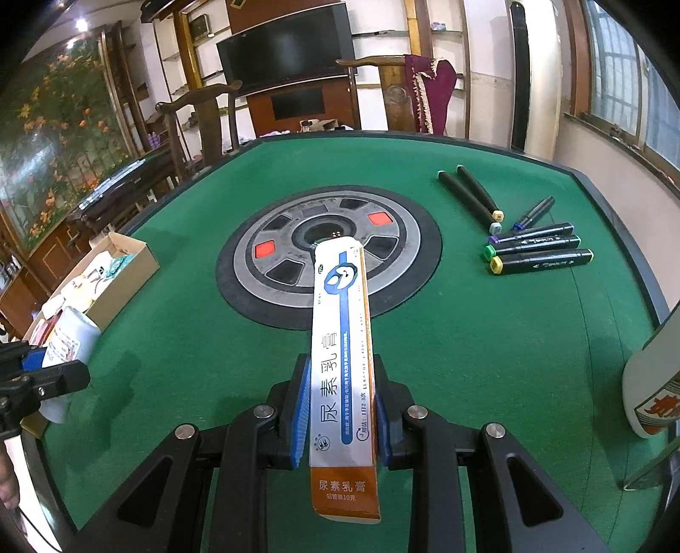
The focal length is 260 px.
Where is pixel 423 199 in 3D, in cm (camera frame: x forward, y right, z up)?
(29.2, 10.7, 11.5)

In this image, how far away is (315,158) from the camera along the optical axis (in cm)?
44.7

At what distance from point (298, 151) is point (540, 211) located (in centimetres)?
47.7

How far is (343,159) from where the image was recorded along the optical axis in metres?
0.424

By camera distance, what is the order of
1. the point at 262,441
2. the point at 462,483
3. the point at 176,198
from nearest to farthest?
the point at 262,441 → the point at 462,483 → the point at 176,198

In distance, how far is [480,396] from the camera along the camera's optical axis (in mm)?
133

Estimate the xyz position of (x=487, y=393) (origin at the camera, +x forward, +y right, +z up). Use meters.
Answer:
(0.134, 0.094, -0.061)

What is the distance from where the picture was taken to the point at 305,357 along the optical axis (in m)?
0.112

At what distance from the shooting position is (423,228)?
0.823ft

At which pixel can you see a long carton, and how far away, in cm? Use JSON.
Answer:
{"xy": [342, 362], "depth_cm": 10.6}

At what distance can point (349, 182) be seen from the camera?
1.137 ft

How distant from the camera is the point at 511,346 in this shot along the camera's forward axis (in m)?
0.151

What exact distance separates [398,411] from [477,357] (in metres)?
0.102

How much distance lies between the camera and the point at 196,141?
2385 mm

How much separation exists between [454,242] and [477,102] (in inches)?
83.28

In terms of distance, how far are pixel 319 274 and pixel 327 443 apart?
0.287 feet

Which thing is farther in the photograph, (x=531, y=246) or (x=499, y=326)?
(x=531, y=246)

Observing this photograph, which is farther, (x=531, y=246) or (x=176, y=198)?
(x=176, y=198)
